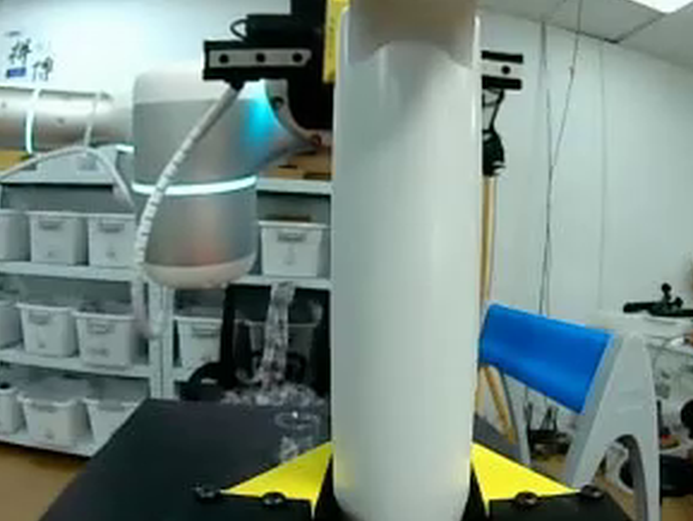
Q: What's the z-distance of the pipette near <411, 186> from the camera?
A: Around 7.7 cm
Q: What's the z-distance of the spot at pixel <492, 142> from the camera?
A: Around 221.1 cm
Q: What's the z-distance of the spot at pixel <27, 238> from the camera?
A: Around 208.9 cm
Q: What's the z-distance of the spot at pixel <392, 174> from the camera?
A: Around 7.7 cm
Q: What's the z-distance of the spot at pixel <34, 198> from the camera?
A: Around 242.0 cm
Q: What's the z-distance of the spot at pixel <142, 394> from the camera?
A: Around 220.2 cm
